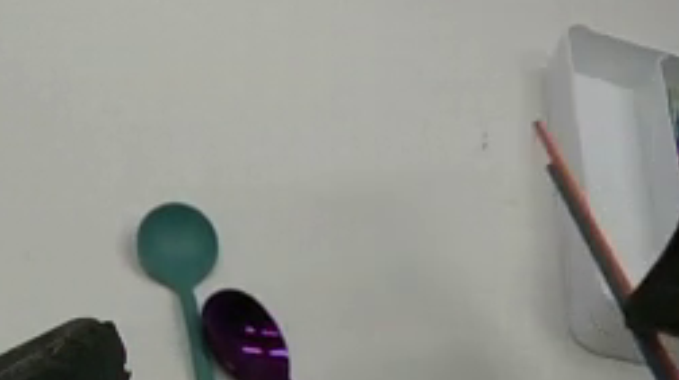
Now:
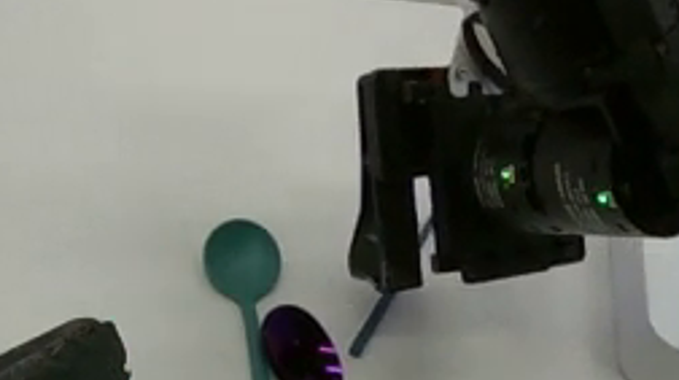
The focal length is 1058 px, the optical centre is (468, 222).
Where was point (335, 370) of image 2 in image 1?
[281, 354]
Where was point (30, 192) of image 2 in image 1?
out of view
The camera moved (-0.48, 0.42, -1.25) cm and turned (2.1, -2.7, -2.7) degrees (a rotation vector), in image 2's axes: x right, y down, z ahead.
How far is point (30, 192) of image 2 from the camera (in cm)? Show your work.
In image 1: out of view, so can't triangulate
Estimated depth ≈ 55.1 cm
